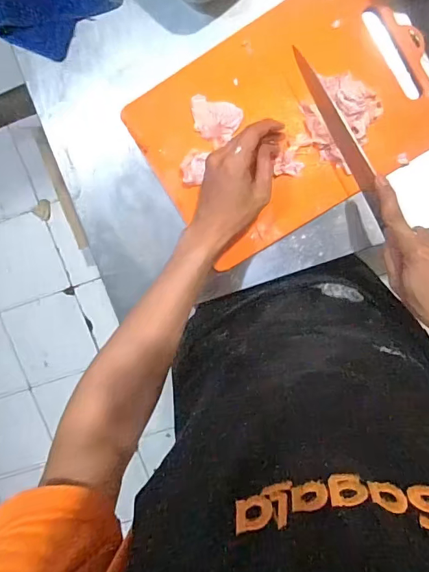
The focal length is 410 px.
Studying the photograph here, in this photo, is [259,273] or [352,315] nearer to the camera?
[352,315]

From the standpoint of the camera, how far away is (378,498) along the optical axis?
9.40 inches

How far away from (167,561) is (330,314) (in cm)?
29.7

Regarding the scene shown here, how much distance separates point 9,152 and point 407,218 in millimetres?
1355

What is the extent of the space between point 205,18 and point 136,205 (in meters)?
0.26

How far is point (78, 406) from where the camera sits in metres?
0.39

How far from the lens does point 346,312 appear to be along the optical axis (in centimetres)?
47.7

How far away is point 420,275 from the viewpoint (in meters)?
0.41

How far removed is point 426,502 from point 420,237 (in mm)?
260

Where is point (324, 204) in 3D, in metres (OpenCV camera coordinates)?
(0.142, -0.106, 0.509)

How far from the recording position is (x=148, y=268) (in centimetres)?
57.4

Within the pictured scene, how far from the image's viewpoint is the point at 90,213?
570 millimetres

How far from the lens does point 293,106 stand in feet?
1.59

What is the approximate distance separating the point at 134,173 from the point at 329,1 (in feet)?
1.06

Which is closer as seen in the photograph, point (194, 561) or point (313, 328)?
point (194, 561)

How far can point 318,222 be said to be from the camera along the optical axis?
526 mm

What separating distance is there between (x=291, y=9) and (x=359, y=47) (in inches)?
3.73

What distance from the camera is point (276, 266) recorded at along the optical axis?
1.796ft

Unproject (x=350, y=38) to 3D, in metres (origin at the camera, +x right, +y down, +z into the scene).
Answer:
(0.165, -0.301, 0.451)

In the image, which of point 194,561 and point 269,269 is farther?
point 269,269

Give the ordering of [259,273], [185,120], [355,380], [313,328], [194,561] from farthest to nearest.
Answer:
[259,273], [185,120], [313,328], [355,380], [194,561]

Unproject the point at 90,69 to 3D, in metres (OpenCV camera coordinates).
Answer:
(-0.160, -0.285, 0.527)

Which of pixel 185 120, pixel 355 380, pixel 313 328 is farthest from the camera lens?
pixel 185 120
